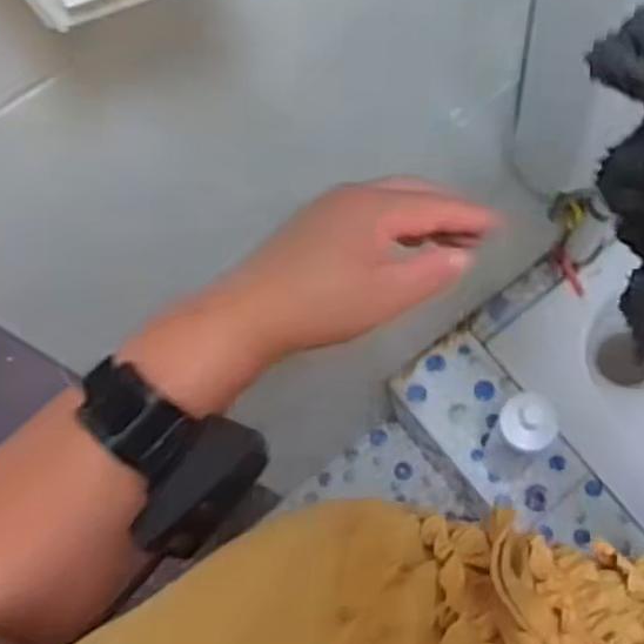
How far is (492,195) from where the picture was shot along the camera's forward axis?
1290mm

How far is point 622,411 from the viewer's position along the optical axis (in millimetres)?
1340

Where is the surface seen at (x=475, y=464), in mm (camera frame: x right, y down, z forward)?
(242, 221, 1258)

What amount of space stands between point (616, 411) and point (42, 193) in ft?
3.55

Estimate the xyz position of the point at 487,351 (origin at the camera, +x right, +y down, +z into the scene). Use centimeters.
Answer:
(27.3, 4.9, 132.0)

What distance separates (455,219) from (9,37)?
0.732ft

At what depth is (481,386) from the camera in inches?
50.93

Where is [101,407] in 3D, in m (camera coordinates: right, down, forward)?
(-0.103, 0.041, 0.419)

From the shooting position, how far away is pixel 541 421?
40.39 inches

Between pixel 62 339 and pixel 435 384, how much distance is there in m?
0.83

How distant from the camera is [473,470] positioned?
1.26 metres

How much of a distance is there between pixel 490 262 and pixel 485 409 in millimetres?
238

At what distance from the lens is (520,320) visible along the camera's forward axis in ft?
4.40

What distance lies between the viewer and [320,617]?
0.909 ft

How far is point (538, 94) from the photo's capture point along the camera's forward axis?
122.1 centimetres

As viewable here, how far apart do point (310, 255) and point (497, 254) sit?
953 millimetres

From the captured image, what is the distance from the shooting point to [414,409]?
1.27 m
